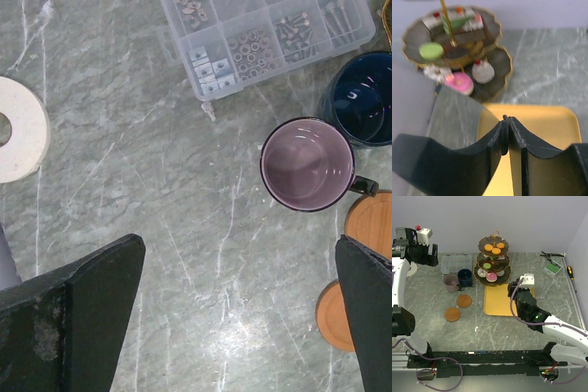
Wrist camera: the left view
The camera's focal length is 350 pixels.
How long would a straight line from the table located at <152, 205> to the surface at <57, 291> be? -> 13.2 inches
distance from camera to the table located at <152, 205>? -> 16.9 inches
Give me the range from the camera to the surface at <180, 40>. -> 14.7 inches
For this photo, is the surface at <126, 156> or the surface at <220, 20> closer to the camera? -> the surface at <220, 20>
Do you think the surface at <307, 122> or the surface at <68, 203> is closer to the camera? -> the surface at <307, 122>
